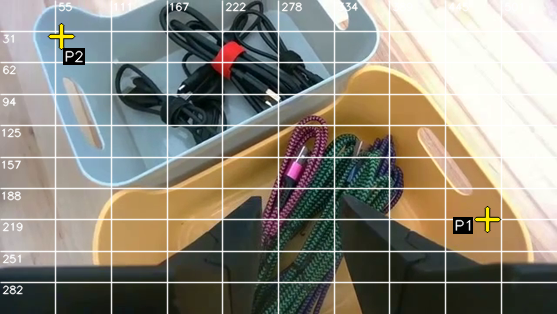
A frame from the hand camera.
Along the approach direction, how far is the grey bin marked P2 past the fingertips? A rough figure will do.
approximately 4 inches
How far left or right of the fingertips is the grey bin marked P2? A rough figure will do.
6 inches to the left
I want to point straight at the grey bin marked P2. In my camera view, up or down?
up
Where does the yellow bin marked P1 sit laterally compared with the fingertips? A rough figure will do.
4 inches to the right
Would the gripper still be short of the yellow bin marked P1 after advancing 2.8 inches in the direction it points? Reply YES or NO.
NO
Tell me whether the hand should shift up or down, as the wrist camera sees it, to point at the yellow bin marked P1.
down
